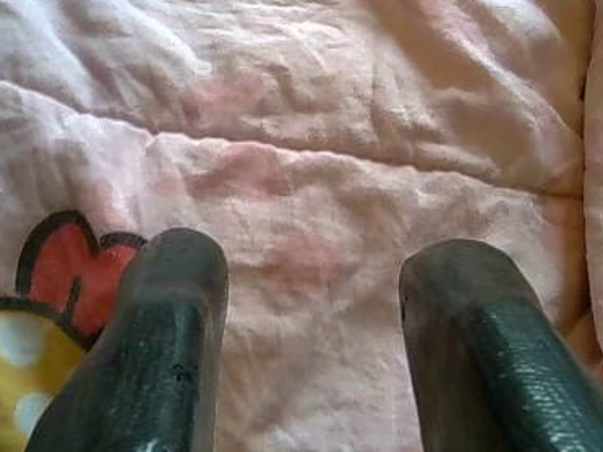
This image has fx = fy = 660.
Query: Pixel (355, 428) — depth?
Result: Somewhere near 0.169 meters.
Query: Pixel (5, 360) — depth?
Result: Somewhere near 0.170 meters.
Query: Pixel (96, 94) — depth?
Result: Somewhere near 0.190 meters.
